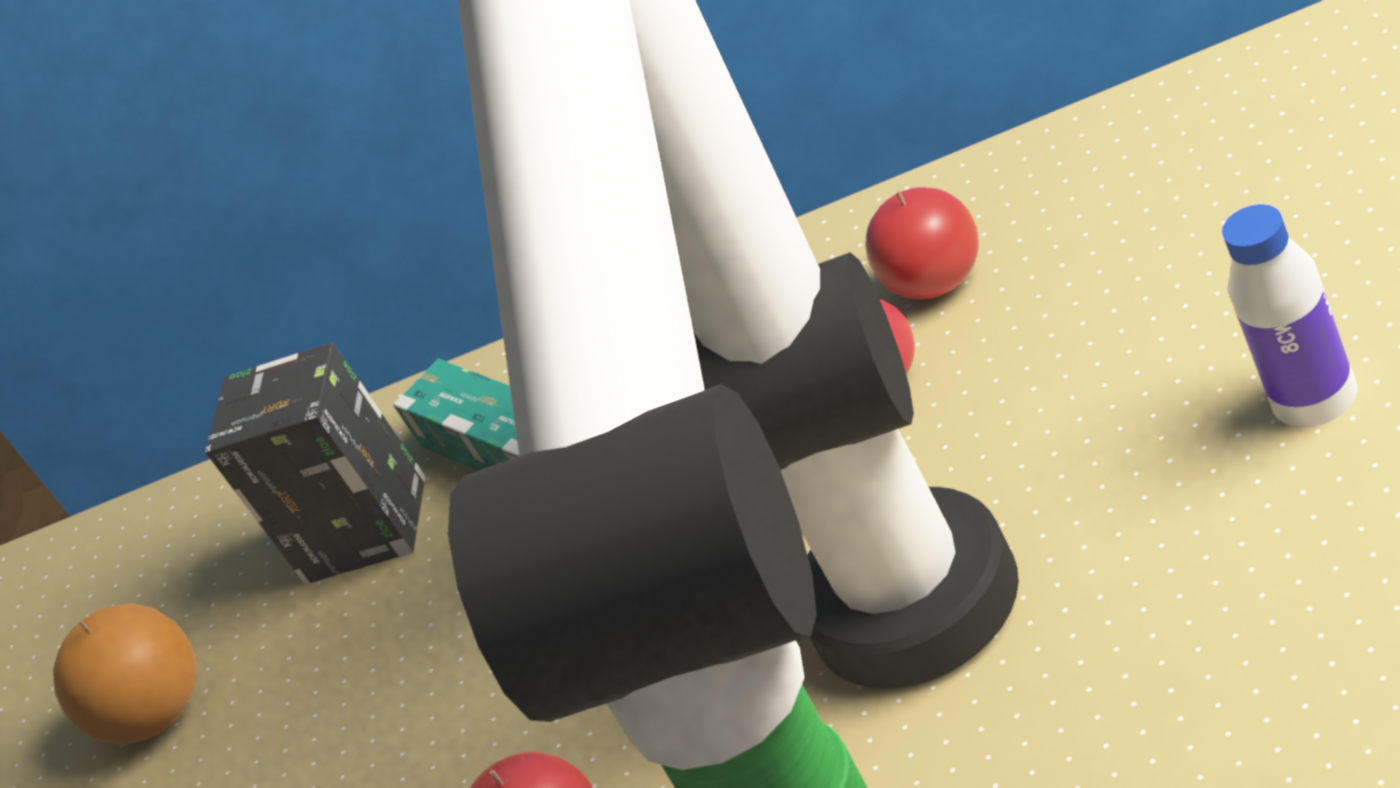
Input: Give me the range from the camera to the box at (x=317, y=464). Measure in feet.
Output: Approx. 4.8 ft.
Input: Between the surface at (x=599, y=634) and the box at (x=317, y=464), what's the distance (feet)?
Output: Approx. 2.3 ft.
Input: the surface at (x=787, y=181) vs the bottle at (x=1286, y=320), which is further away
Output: The surface at (x=787, y=181).
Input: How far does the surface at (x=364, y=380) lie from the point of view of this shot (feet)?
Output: Approx. 6.4 ft.
